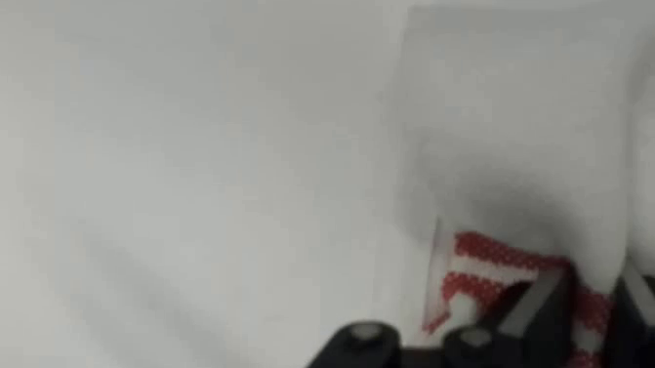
The Euclidean distance from the towel @ <518, 106> to pixel <564, 359> measures 5.8 cm.
Compared with the towel @ <518, 106>, pixel <151, 190> is farther from the lens by 5.4 cm.
Seen from the camera, pixel <216, 6> lies at a depth of 19.1 cm.
The Euclidean distance from pixel <355, 215> to pixel <573, 128> measures 6.2 cm.
Between pixel <355, 215> and pixel <573, 128>, the one lying at greater depth is pixel <355, 215>.
The distance between the lens and pixel <588, 45> is 14.6 cm.
